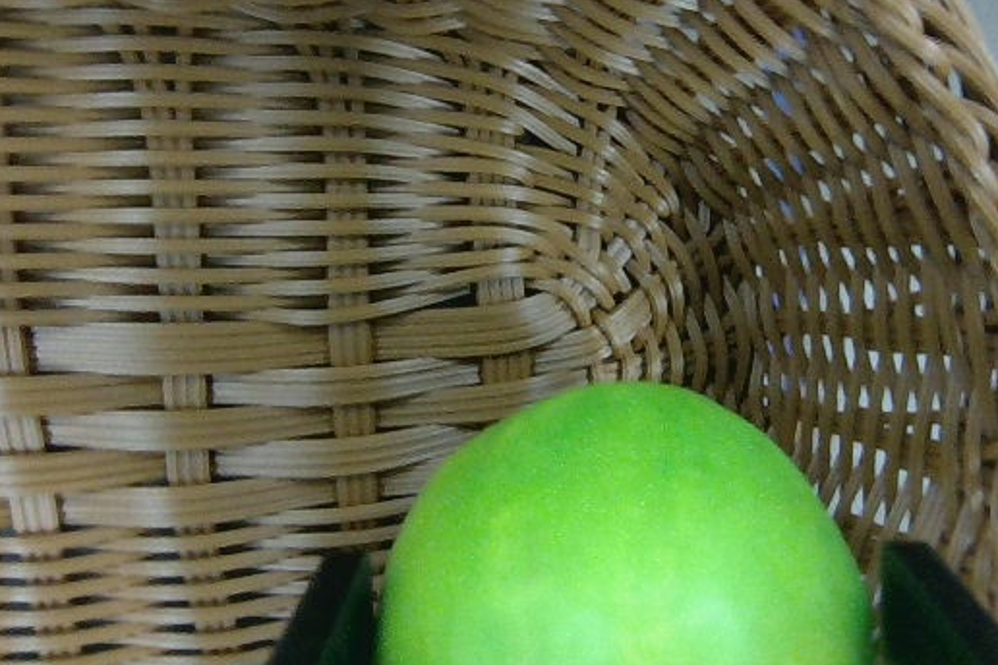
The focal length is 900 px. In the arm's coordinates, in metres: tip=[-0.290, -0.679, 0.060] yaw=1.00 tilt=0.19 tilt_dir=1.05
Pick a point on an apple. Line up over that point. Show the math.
Apple: pixel (617, 553)
Spot straight below the gripper: (621, 573)
Offset right in the picture ≈ -0.007 m
Offset up in the picture ≈ 0.015 m
Picture right, in the arm's axes = (cos(yaw), sin(yaw)) = (cos(1.00), sin(1.00)) = (0.540, 0.841)
Picture up, in the arm's axes = (-sin(yaw), cos(yaw)) = (-0.841, 0.540)
Move = offset right * picture right + offset up * picture up = -0.007 * (0.540, 0.841) + 0.015 * (-0.841, 0.540) = (-0.016, 0.002) m
Target = tip + move = (-0.290, -0.679) + (-0.016, 0.002) = (-0.306, -0.677) m
Length of the move = sqrt((-0.016)^2 + 0.002^2) = 0.016 m
Already lined up (within 0.02 m)? 0.016 < 0.02, so yes
